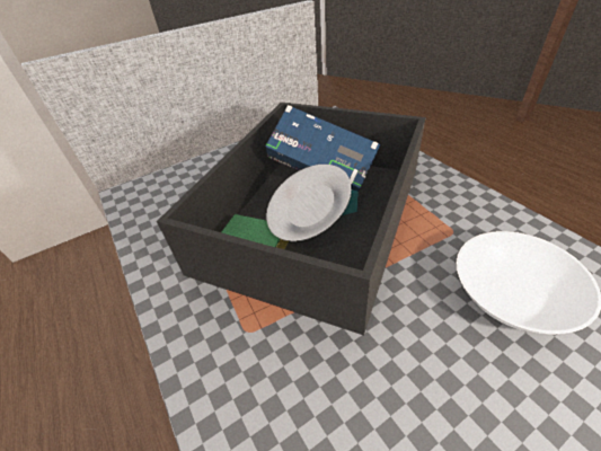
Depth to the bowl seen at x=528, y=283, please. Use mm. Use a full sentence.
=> Measured from the camera, the bowl seen at x=528, y=283 is 482 mm away.
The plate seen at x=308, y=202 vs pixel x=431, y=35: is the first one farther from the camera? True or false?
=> false
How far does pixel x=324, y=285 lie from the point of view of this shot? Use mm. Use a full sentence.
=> Along the camera's viewing axis, pixel x=324, y=285 is 407 mm out.
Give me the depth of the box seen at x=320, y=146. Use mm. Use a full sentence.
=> Seen from the camera, the box seen at x=320, y=146 lies at a depth of 594 mm.
